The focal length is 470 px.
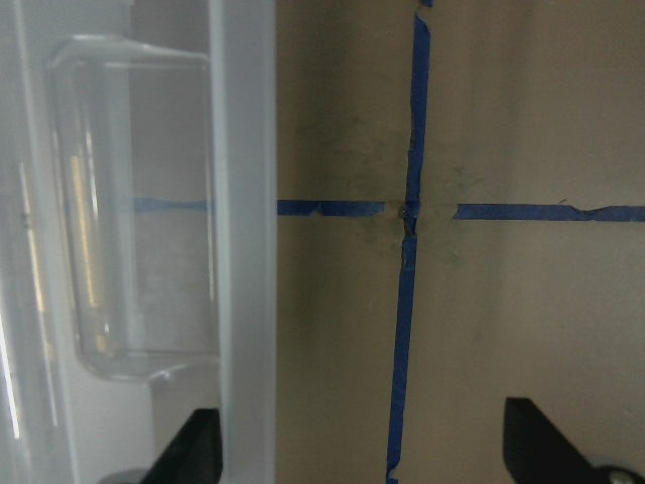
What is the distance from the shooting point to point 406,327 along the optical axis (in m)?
0.315

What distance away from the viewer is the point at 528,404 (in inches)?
5.42

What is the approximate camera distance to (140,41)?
0.872 feet

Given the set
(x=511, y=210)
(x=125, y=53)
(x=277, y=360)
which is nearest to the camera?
(x=125, y=53)

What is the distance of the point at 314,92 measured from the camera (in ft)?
0.913

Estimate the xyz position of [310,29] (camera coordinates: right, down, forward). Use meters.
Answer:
(-0.010, -0.121, 0.270)

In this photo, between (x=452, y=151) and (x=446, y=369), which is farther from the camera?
(x=446, y=369)

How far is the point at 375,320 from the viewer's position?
1.030 ft

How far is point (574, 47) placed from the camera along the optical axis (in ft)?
0.889

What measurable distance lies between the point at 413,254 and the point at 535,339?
0.105 m

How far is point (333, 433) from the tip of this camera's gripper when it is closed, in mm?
194

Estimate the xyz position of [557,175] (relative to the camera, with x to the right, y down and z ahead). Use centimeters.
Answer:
(14.3, -3.9, 29.0)

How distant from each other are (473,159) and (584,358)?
0.528ft

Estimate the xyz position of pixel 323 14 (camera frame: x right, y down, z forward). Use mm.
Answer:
(-3, -129, 268)

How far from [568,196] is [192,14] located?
251 mm

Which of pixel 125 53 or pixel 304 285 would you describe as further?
pixel 304 285

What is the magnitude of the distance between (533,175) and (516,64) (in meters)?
0.068

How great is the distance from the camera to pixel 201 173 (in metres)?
0.285

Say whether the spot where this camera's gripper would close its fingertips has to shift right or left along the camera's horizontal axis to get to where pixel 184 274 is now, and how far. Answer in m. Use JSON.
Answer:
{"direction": "left", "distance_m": 0.102}

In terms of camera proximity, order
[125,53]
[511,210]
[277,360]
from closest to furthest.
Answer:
[125,53] < [511,210] < [277,360]

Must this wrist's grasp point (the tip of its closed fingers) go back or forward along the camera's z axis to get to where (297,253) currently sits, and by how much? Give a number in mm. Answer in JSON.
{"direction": "forward", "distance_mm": 143}

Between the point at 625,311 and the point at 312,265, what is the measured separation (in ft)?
0.695

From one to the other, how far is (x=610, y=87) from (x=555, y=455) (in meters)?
0.245

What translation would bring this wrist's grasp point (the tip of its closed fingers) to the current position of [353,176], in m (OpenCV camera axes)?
(0.005, -0.099, 0.131)

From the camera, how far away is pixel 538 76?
275mm

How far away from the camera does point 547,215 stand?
29.6cm

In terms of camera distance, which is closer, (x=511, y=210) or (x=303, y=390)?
(x=511, y=210)
